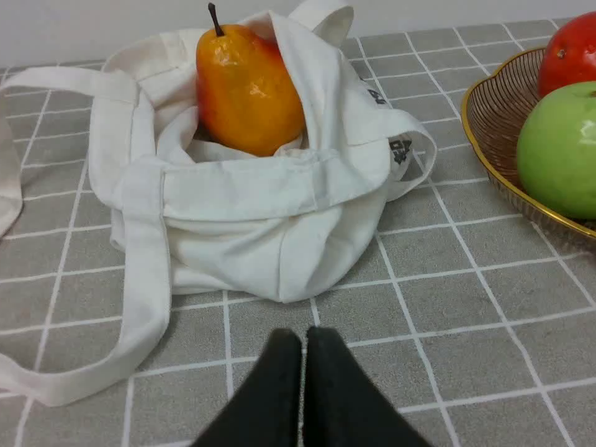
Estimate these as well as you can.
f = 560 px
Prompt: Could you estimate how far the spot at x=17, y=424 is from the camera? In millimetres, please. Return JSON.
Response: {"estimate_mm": 253}

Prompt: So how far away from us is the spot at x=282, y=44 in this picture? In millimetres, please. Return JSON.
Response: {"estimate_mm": 318}

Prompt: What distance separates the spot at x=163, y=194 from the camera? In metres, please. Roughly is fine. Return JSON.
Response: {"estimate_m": 0.28}

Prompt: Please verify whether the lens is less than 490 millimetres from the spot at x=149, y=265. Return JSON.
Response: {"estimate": true}

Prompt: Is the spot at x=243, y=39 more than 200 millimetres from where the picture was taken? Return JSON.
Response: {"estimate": true}

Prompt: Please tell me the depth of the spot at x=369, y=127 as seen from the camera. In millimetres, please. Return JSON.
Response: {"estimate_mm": 321}

